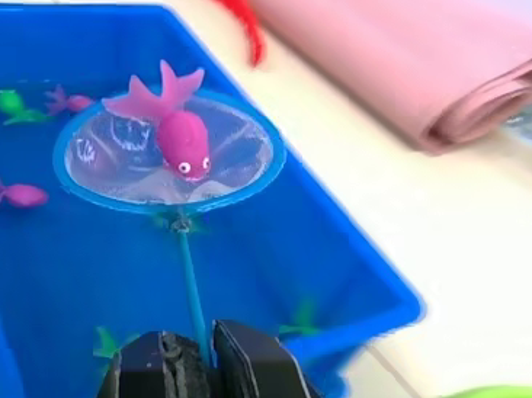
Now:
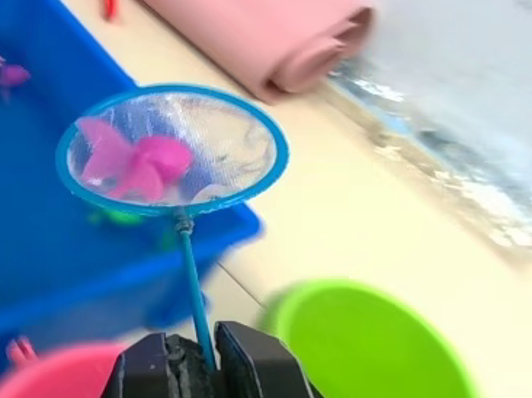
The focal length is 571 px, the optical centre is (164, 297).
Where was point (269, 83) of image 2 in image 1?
[432, 132]
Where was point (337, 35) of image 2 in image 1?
[521, 76]
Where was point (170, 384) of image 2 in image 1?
on the gripper
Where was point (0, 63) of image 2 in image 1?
hidden
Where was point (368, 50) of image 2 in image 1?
out of view
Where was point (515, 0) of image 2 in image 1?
out of view
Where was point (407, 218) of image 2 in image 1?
out of view
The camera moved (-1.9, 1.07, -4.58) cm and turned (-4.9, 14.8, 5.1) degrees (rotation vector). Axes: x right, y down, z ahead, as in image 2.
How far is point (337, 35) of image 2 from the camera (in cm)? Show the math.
In image 1: (521, 76)
Lens distortion: too large to triangulate
Depth by eye ≈ 60.6 cm
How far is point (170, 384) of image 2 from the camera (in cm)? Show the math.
In image 1: it moves with the camera, so can't triangulate
Depth by eye ≈ 7.1 cm
